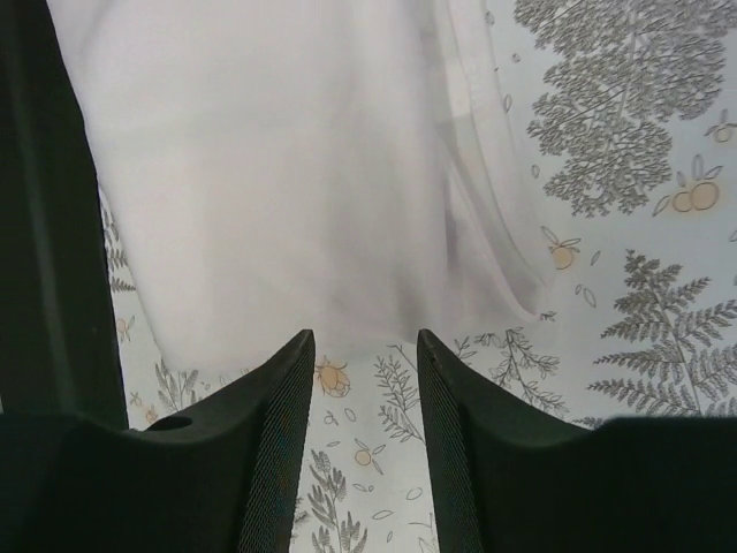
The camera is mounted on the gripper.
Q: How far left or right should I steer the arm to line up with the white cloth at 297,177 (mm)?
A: Looks like 32mm left.
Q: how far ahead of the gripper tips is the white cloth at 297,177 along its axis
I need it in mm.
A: I'd say 92mm.
